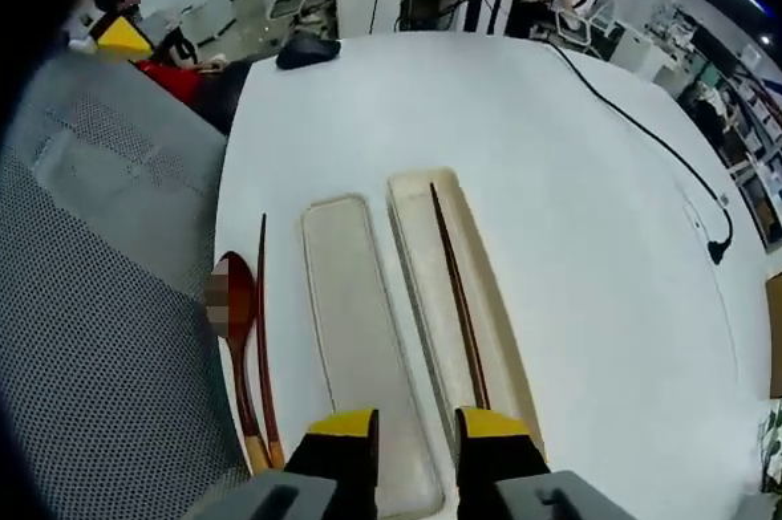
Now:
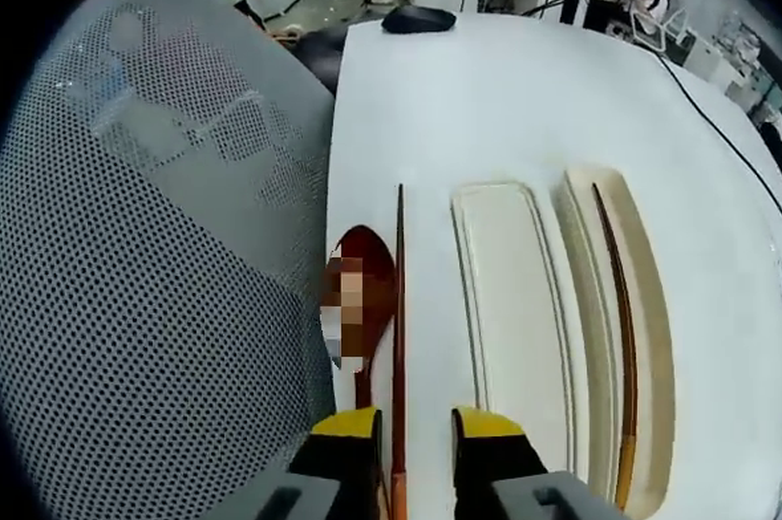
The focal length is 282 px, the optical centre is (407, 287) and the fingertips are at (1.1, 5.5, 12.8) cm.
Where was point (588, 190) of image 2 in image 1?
[425, 190]
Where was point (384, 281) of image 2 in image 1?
[246, 299]
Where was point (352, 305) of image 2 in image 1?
[224, 317]
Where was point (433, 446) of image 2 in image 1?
[292, 426]
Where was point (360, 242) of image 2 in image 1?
[230, 264]
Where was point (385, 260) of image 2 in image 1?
[248, 280]
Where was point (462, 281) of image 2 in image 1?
[306, 289]
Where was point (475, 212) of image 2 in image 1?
[318, 228]
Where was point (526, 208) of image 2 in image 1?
[360, 218]
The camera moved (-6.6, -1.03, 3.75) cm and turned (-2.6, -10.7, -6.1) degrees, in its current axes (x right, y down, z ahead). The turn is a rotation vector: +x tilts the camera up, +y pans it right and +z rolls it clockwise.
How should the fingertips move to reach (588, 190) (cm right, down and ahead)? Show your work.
Match in image 1: (425, 190)
Lens distortion: too large to triangulate
Depth by eye ≈ 16.0 cm
Right of the camera ≈ 12.8 cm
Down from the camera ≈ -6.8 cm
From the fingertips = (right, down, depth) - fingertips = (12.8, -6.8, 16.0) - (1.1, 5.5, 12.8) = (11.7, -12.3, 3.2) cm
Between the fingers? no
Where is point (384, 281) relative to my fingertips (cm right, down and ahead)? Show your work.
Match in image 1: (246, 299)
Lens distortion: too large to triangulate
Depth by eye ≈ 15.3 cm
Right of the camera = (x - centre x) * depth / focal length = (384 - 407) * 15.3 / 282 = -1.2 cm
Down from the camera = (y - centre y) * depth / focal length = (281 - 287) * 15.3 / 282 = -0.3 cm
From the fingertips = (right, down, depth) - fingertips = (-1.2, -0.3, 15.3) - (1.1, 5.5, 12.8) = (-2.3, -5.8, 2.5) cm
Between the fingers? no
